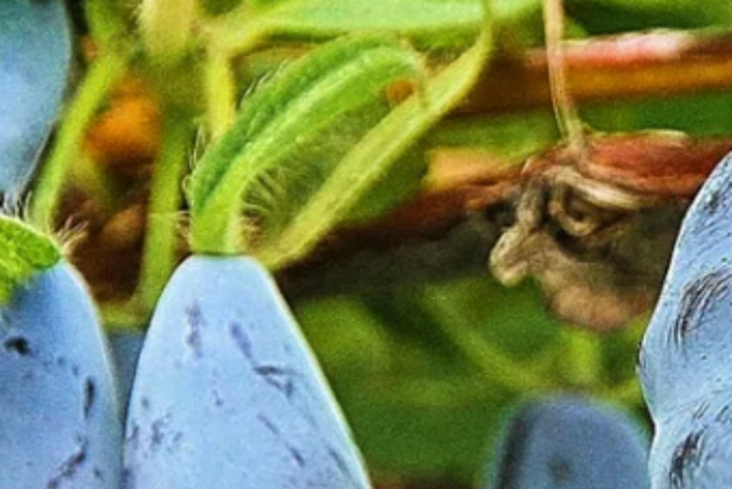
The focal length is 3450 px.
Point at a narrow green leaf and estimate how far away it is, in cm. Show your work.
Pixel: (379, 154)
Opposite edges: (265, 263), (491, 39)
Size in pixels = √((491 - 265)² + (263 - 39)²) = 318 px
True size ≈ 1.4 cm
Depth = focal length × true size / size in pixels = 3450 × 1.4 / 318 = 15.2 cm
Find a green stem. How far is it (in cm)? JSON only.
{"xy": [164, 207], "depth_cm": 16.1}
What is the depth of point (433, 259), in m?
0.175
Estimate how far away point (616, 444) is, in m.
0.173
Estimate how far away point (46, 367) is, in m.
0.147
